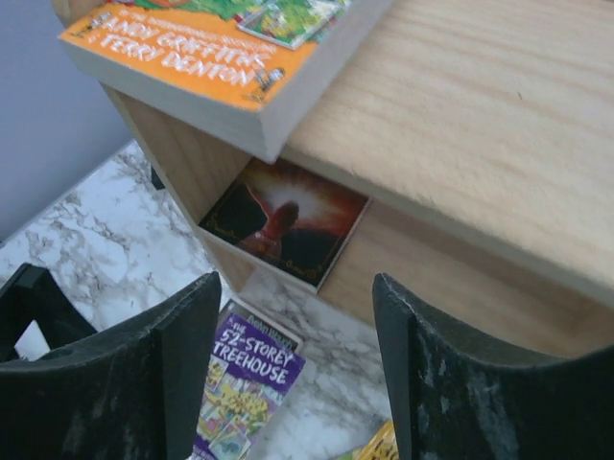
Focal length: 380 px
Which side of the gripper, right or left, faces away from the purple book at <252, 373> in the camera image? -> right
Rotate this image 180 degrees: would the purple book at <252, 373> then appear higher than the orange-yellow book at <237, 69>? -> yes
